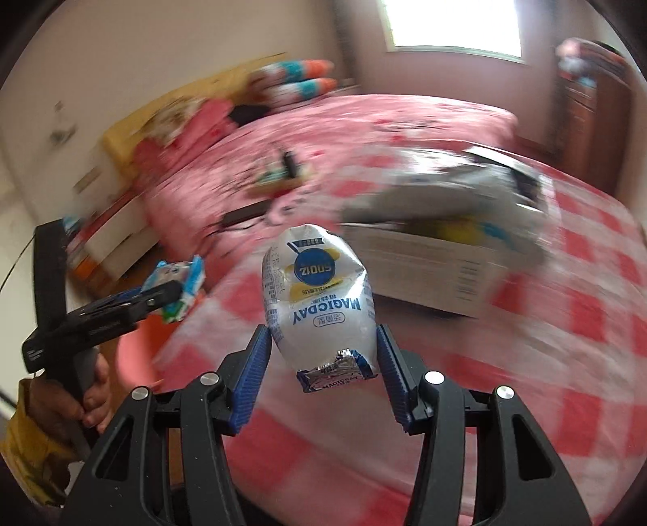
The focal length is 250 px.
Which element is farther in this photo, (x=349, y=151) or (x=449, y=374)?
(x=349, y=151)

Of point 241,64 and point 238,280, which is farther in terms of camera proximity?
point 241,64

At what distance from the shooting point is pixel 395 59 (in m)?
1.907

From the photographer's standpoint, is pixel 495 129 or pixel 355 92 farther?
pixel 355 92

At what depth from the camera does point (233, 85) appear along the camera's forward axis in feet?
5.483

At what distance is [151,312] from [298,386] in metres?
0.140

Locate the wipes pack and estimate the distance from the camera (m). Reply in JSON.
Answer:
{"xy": [178, 279], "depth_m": 0.206}

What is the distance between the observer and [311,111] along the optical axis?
1.426 meters

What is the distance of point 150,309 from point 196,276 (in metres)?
0.058

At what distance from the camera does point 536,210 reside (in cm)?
20.2

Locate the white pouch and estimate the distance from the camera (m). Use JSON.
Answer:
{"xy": [322, 300], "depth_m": 0.111}

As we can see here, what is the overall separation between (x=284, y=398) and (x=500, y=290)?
8.35 inches

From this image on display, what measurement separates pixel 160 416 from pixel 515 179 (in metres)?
0.434

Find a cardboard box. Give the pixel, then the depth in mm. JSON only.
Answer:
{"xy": [437, 267], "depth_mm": 178}

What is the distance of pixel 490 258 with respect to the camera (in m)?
0.157

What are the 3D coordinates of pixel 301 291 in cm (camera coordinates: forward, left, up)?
(12.1, 1.2, -1.1)

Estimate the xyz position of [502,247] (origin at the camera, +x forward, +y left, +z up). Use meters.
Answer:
(0.184, -0.160, 0.019)

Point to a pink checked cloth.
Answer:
(546, 364)

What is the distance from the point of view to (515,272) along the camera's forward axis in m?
0.198

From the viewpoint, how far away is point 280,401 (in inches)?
6.78

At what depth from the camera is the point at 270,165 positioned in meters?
0.695
